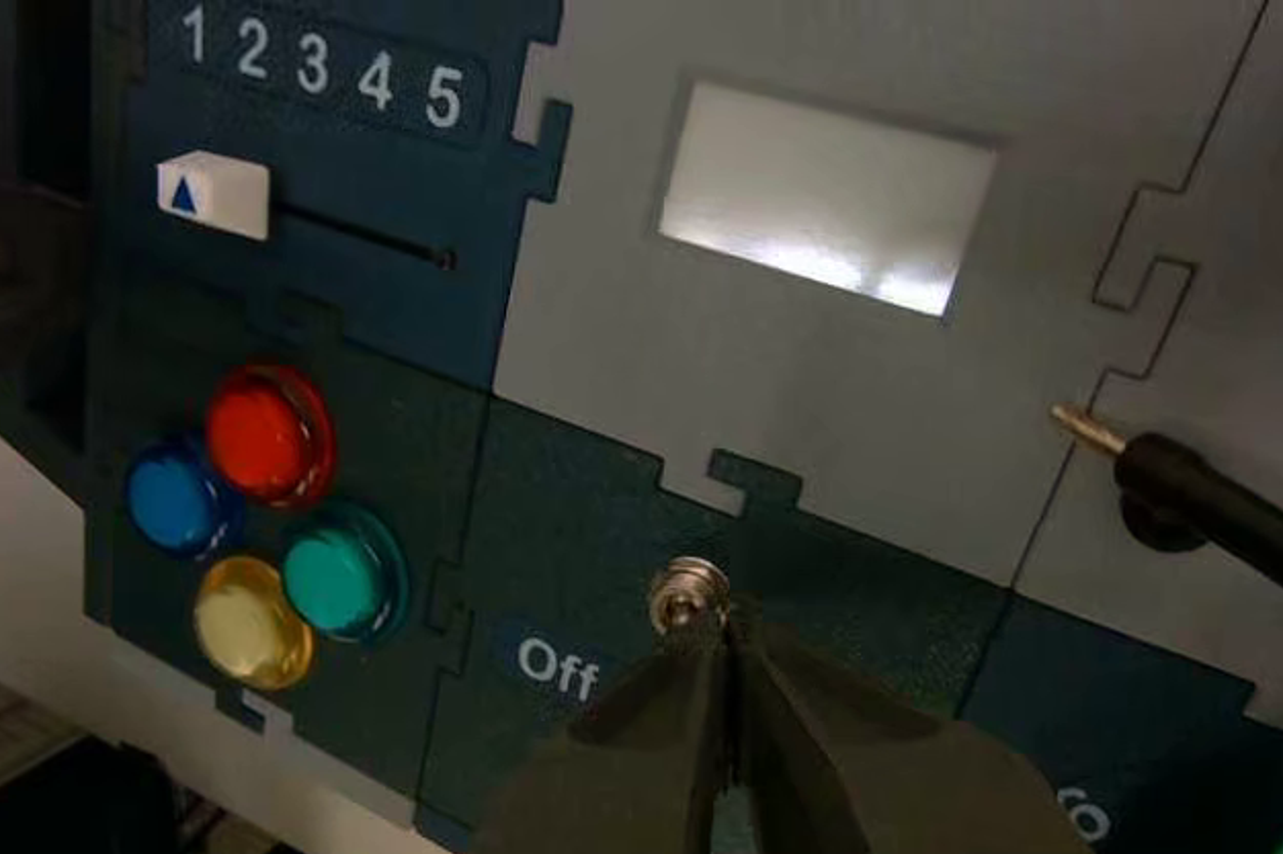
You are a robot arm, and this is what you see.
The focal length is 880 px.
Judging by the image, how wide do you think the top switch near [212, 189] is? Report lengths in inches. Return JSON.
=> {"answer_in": 0.5}
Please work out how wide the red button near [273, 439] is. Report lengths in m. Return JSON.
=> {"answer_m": 0.027}
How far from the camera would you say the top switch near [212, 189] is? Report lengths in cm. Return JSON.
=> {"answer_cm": 16.3}
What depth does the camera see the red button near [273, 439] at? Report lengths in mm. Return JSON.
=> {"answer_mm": 181}
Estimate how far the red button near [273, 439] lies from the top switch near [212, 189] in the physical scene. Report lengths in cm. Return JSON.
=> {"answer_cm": 5.0}
